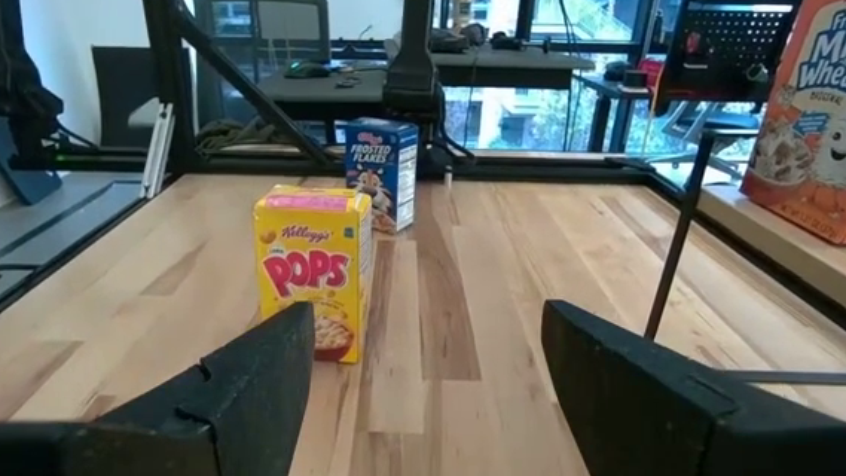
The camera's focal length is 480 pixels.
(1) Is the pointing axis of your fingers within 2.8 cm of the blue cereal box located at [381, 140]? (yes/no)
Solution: No
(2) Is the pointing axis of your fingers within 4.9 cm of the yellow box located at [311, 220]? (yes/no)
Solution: No
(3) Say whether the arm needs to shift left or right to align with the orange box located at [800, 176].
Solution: Right
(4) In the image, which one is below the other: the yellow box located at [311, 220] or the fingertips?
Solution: The fingertips
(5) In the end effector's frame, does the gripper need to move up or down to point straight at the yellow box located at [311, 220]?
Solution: Down
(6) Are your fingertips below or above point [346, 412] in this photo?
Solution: Above
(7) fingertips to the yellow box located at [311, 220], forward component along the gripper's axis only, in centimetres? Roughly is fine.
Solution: About 21 cm
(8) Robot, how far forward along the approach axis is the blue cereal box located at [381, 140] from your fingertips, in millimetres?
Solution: About 446 mm
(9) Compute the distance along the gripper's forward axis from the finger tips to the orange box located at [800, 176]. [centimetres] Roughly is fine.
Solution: About 13 cm
